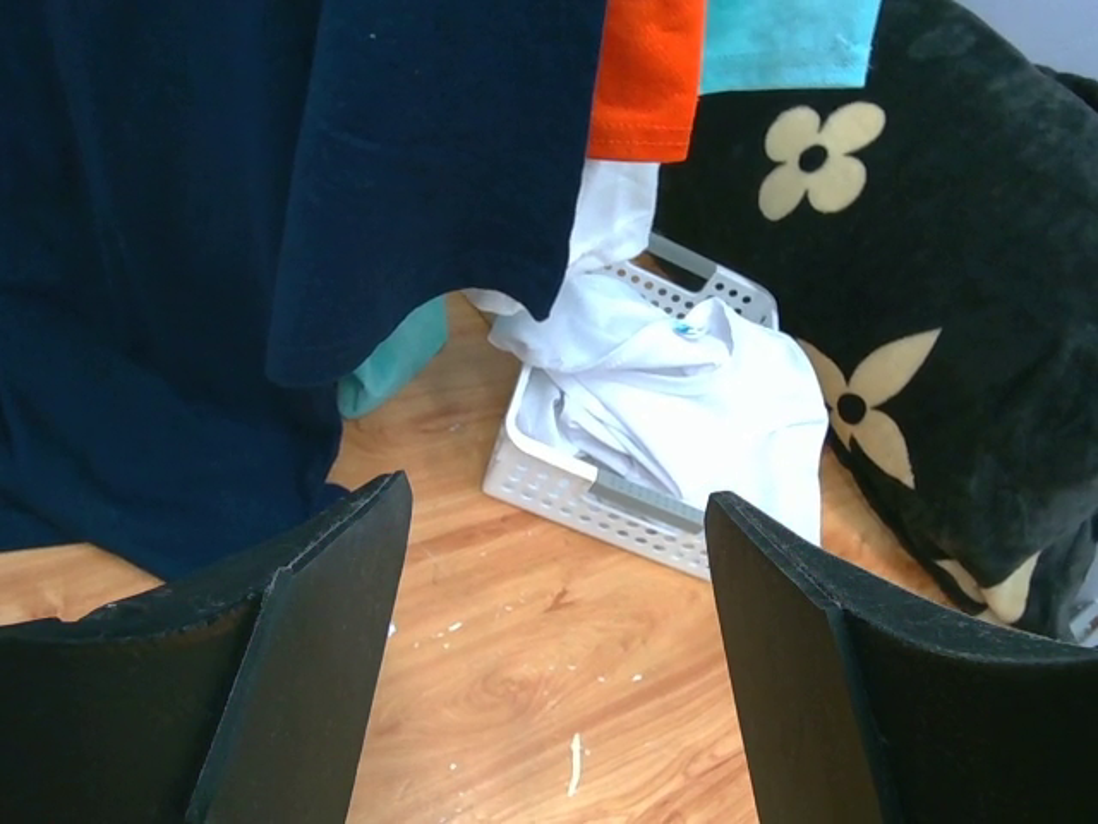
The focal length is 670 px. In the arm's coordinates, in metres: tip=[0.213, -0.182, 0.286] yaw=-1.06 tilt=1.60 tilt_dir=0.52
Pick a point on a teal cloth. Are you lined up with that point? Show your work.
Teal cloth: at (764, 43)
Going straight down, the gripper lands at: (356, 782)
Error right in the picture: about 0.063 m
Error up in the picture: about 0.202 m
Picture right, in the arm's axes = (cos(yaw), sin(yaw)) = (cos(-1.06), sin(-1.06)) = (0.489, -0.872)
Picture up, in the arm's axes = (-sin(yaw), cos(yaw)) = (0.872, 0.489)
Move = error right * picture right + error up * picture up = 0.063 * (0.489, -0.872) + 0.202 * (0.872, 0.489) = (0.207, 0.044) m
Goal = tip + move = (0.213, -0.182) + (0.207, 0.044) = (0.420, -0.138) m
Distance to move = sqrt(0.207^2 + 0.044^2) = 0.212 m
Lined up (within 0.02 m)? 0.212 >= 0.02, so no
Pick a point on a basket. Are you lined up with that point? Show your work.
Basket: at (555, 484)
Going straight down, the gripper lands at: (356, 782)
Error right in the picture: about 0.083 m
Error up in the picture: about 0.173 m
Picture right, in the arm's axes = (cos(yaw), sin(yaw)) = (cos(-1.06), sin(-1.06)) = (0.489, -0.872)
Picture up, in the arm's axes = (-sin(yaw), cos(yaw)) = (0.872, 0.489)
Move = error right * picture right + error up * picture up = 0.083 * (0.489, -0.872) + 0.173 * (0.872, 0.489) = (0.191, 0.012) m
Goal = tip + move = (0.213, -0.182) + (0.191, 0.012) = (0.404, -0.170) m
Distance to move = sqrt(0.191^2 + 0.012^2) = 0.191 m
Lined up (within 0.02 m)? 0.191 >= 0.02, so no
